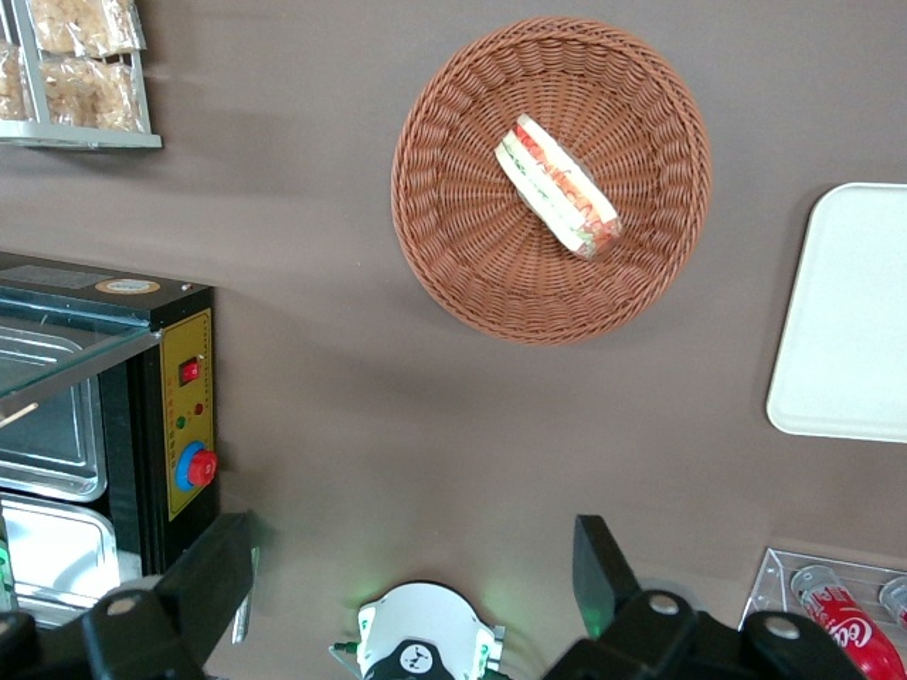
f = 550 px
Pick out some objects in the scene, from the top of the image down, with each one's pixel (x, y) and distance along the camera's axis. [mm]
bread package: [78, 91]; 541 mm
wrapped sandwich: [553, 184]; 473 mm
round wicker basket: [462, 228]; 575 mm
white tray: [841, 367]; 580 mm
silver metal tray: [55, 449]; 618 mm
black toaster oven: [108, 459]; 587 mm
silver metal tray: [64, 557]; 660 mm
red soda can: [822, 595]; 631 mm

